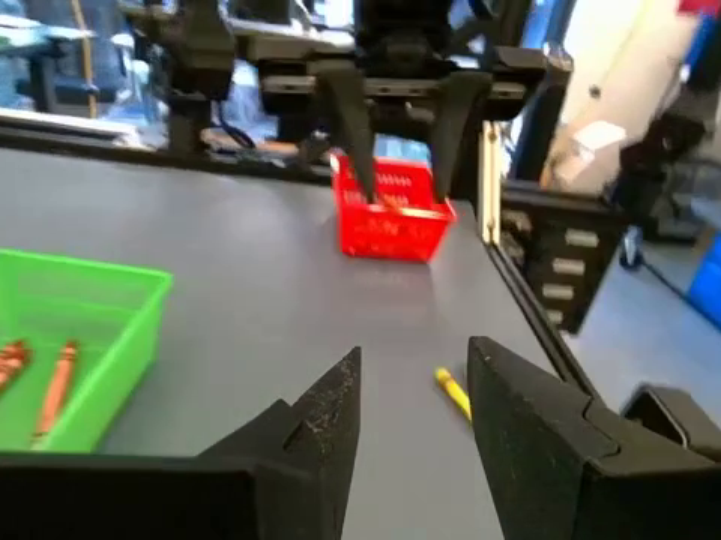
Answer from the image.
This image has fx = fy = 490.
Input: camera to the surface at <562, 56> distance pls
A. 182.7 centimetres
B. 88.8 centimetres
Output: A
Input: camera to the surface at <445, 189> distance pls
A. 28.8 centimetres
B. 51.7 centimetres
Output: A
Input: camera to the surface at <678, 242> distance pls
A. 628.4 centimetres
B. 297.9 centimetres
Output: B
